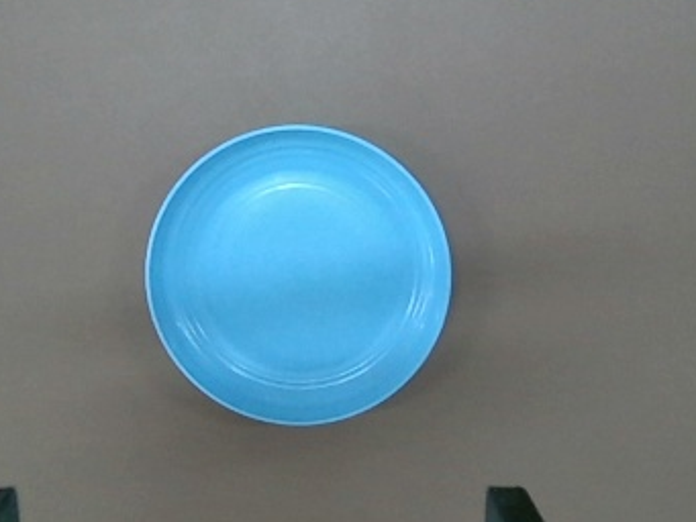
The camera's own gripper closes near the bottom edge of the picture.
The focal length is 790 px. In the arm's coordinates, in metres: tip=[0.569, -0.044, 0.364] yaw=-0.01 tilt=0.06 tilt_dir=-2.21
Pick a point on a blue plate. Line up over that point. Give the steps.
Blue plate: at (301, 268)
Where the gripper would land: (307, 227)
Gap right in the picture ≈ -0.006 m
Gap up in the picture ≈ -0.028 m
Picture right, in the arm's axes = (cos(yaw), sin(yaw)) = (cos(-0.01), sin(-0.01)) = (1.000, -0.010)
Picture up, in the arm's axes = (-sin(yaw), cos(yaw)) = (0.010, 1.000)
Move = gap right * picture right + gap up * picture up = -0.006 * (1.000, -0.010) + (-0.028) * (0.010, 1.000) = (-0.006, -0.028) m
Target = tip + move = (0.569, -0.044) + (-0.006, -0.028) = (0.563, -0.072) m
Distance to move = sqrt((-0.006)^2 + (-0.028)^2) = 0.029 m
Lined up to begin with (within 0.02 m)? 0.029 >= 0.02, so no
